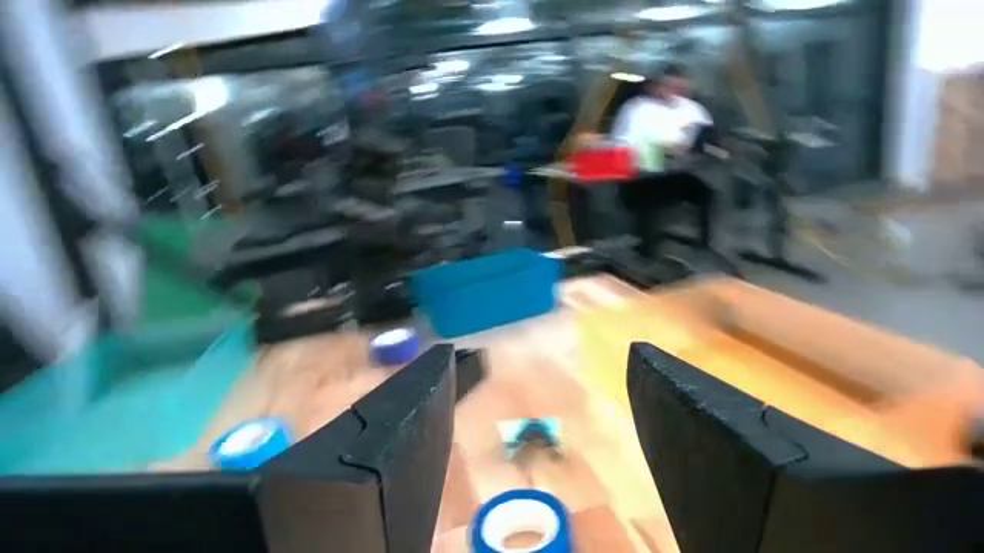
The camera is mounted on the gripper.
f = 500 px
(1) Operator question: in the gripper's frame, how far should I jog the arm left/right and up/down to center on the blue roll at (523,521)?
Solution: You'd move 0.4 centimeters to the right and 21.0 centimeters down.
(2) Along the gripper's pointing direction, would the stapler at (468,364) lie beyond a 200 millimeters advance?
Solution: yes
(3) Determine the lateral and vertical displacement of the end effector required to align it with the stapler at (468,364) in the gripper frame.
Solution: The in-plane displacement from the gripper axis to the stapler at (468,364) amounts to 4.6 centimeters to the left and 21.2 centimeters down.
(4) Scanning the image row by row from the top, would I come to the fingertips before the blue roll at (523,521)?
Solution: Yes.
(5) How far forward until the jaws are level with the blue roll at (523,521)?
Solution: Around 15.4 centimeters forward.
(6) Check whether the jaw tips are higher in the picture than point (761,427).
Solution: Yes.
